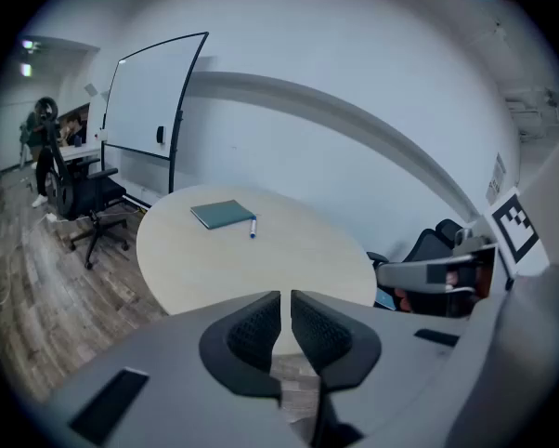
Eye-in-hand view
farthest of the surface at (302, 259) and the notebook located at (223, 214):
the notebook located at (223, 214)
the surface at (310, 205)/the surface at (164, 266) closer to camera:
the surface at (164, 266)
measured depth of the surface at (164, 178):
1230 millimeters
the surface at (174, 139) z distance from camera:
757 millimeters
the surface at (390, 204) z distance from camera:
1060 millimeters
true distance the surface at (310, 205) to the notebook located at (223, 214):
782 millimeters
